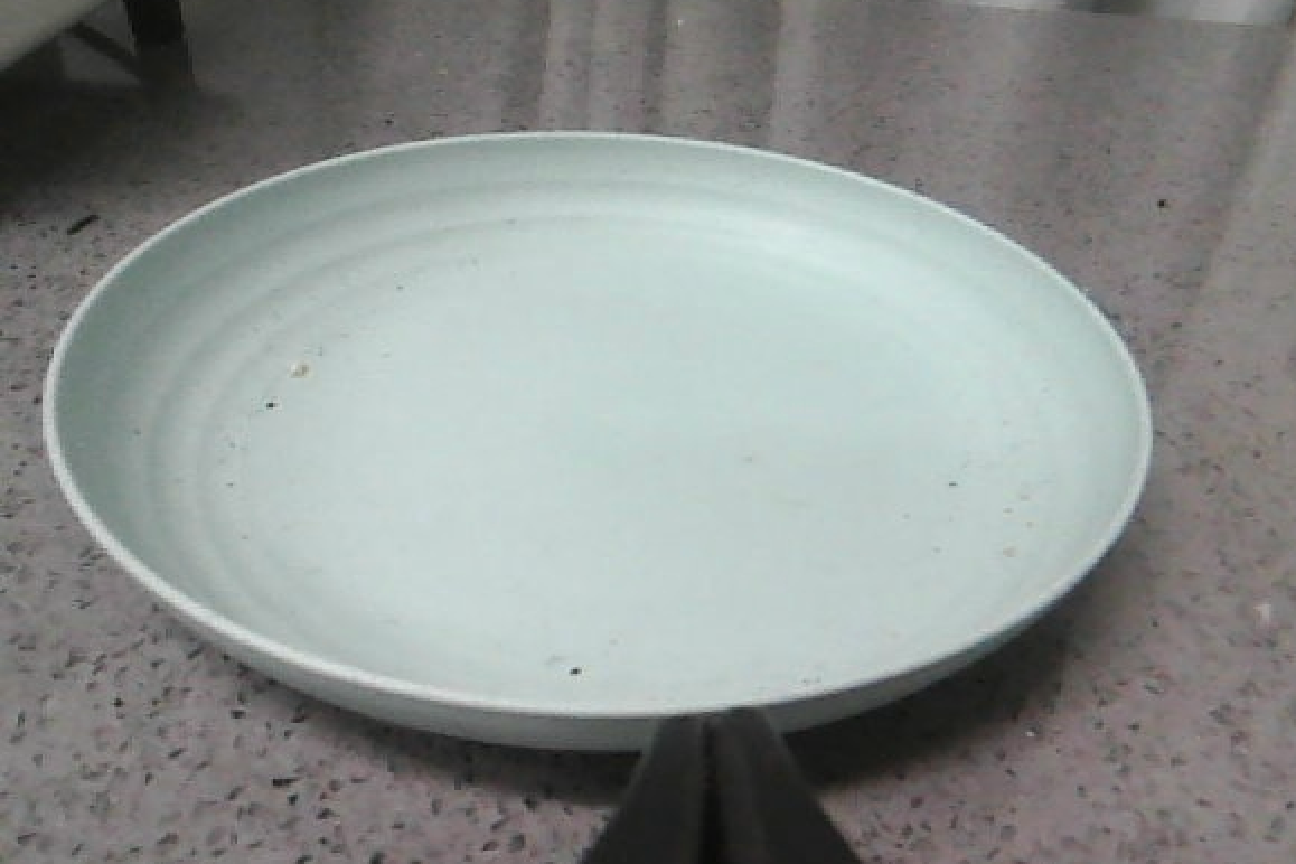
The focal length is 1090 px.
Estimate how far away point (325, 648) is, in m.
0.177
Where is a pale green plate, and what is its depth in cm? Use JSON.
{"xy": [580, 408], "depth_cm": 23.7}
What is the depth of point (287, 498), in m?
0.207
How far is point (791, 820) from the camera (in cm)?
8.9
